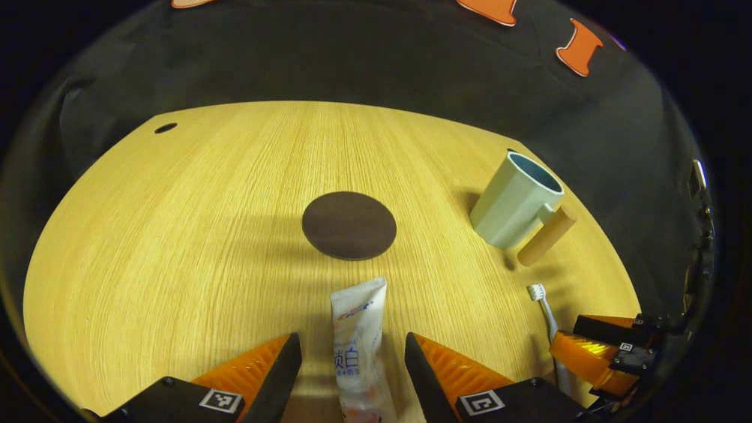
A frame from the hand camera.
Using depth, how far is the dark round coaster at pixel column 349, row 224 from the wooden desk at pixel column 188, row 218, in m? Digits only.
0.156
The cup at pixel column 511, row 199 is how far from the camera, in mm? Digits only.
189
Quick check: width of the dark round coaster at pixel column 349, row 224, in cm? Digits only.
8.6
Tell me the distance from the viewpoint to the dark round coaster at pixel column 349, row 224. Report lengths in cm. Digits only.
21.4
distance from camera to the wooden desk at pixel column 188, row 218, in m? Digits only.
0.189
